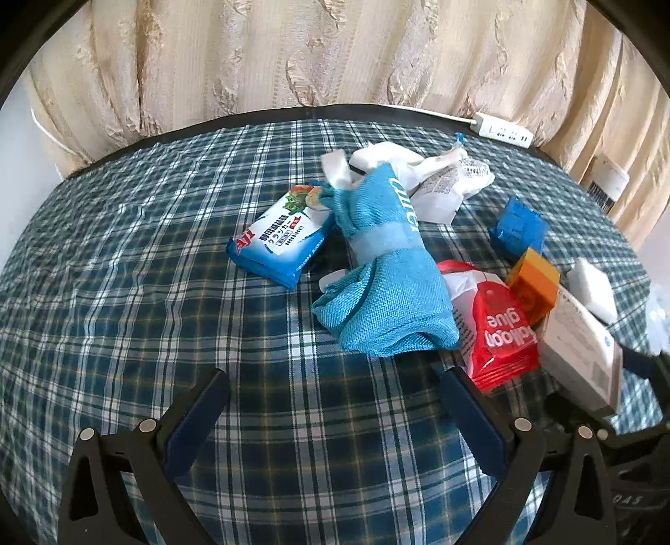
pixel (x=361, y=291) z-depth (centimeters): 10.4
camera depth of pixel (x=369, y=494) (centimeters): 8.7
distant one of pixel (x=275, y=498), pixel (x=516, y=387): pixel (x=516, y=387)
direct distance pixel (x=275, y=498)–pixel (x=369, y=494) (centimeters): 4.1
depth of pixel (x=404, y=418) (centimeters): 10.8
true distance pixel (x=516, y=387) to pixel (x=170, y=420) (centimeters): 16.6
pixel (x=306, y=356) ↔ pixel (x=404, y=418) distance (centimeters): 5.6
